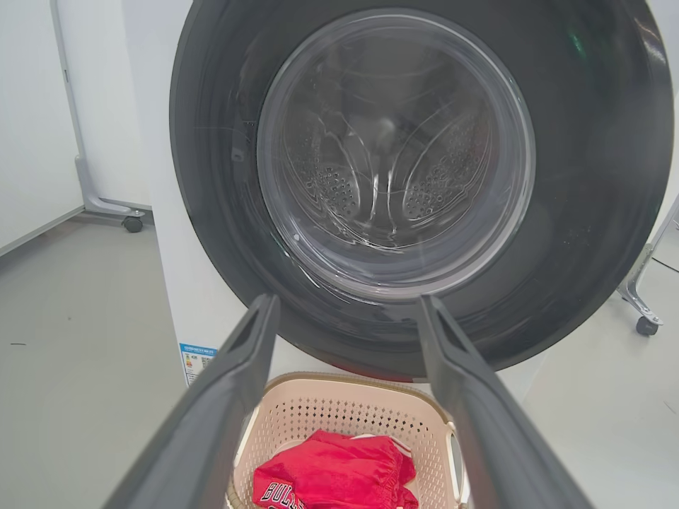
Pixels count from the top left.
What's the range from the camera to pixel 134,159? Approx. 38.9 in
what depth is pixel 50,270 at Approx. 32.2 in
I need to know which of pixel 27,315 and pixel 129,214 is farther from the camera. Pixel 129,214
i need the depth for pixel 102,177 Approx. 40.3 in
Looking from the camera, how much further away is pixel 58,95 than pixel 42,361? Approx. 12.7 in
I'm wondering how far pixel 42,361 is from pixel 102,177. Approx. 24.6 in
